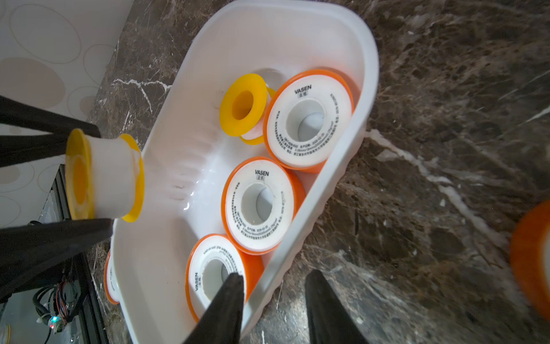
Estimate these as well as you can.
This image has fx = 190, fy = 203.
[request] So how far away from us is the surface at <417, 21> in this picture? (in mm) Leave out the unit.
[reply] 142
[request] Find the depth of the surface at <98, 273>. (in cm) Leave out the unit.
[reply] 32.9
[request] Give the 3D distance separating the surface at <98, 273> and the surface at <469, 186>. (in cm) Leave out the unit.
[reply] 49.4
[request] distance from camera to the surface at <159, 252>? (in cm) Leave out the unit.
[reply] 20.3
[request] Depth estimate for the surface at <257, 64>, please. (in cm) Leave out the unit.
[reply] 19.3
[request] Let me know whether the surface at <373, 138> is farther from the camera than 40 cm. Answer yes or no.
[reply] no
